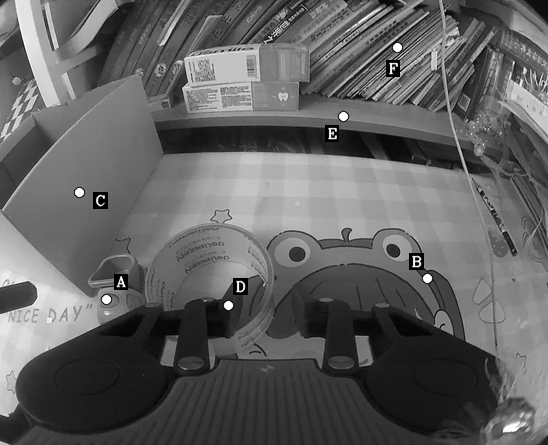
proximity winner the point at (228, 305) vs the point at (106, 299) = point at (228, 305)
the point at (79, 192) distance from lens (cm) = 17.1
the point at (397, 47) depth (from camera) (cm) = 24.2
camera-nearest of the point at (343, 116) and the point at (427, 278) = point at (427, 278)
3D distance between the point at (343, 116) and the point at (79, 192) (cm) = 29.5
